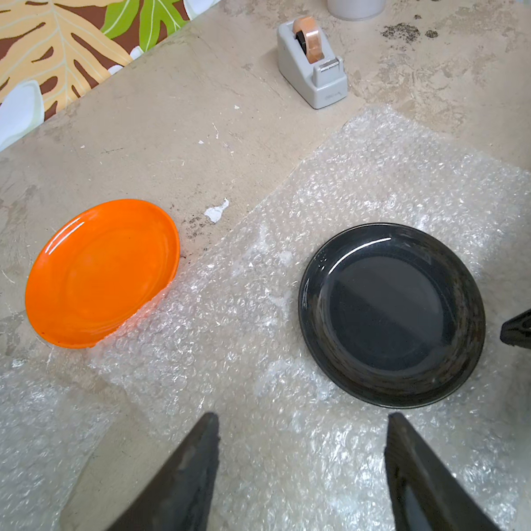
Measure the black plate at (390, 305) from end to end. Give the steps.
Physical size ≈ 14.9 cm
Endpoints: (329, 377), (453, 253)
Apparent size = √((453 - 329)² + (377 - 253)²) = 175 px
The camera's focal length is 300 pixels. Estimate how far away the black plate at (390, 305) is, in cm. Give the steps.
Distance from the camera = focal length · physical size / apparent size = 300 · 14.9 / 175 = 25.5 cm
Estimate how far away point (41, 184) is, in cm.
37.4
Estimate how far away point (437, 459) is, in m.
0.07
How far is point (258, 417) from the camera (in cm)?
23.7
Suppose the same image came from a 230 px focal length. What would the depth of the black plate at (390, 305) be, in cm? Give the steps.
Distance from the camera = focal length · physical size / apparent size = 230 · 14.9 / 175 = 19.6 cm
